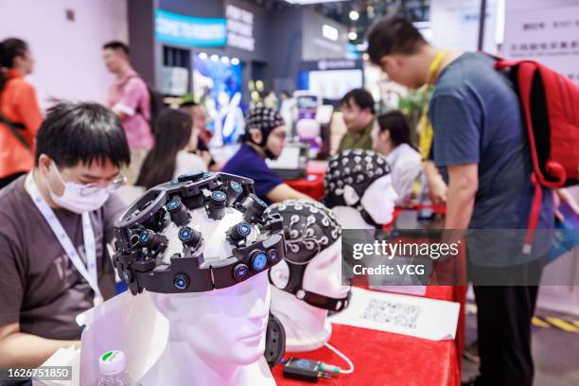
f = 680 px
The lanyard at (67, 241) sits 1.60 metres from the camera.
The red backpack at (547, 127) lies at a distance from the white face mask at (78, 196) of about 1.24 metres.
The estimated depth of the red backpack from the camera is 1.84 metres.
